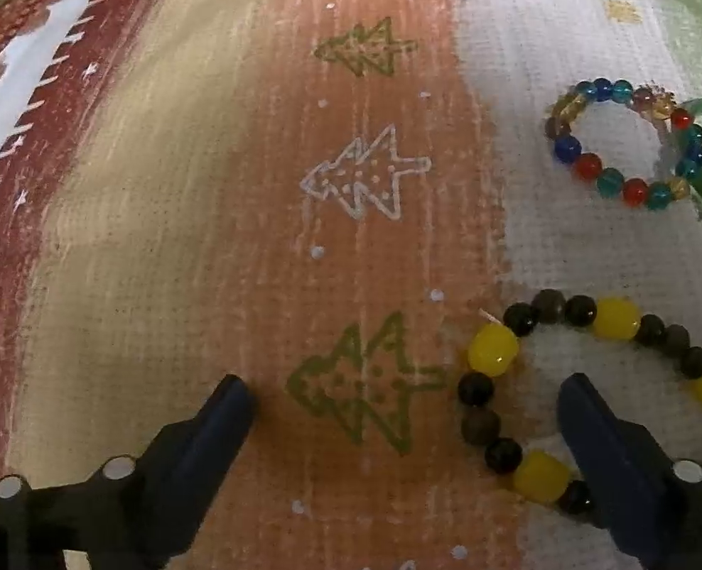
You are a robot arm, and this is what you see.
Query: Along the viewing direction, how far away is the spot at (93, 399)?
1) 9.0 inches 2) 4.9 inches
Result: 2)
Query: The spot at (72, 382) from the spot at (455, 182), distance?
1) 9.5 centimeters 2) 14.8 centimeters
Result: 2)
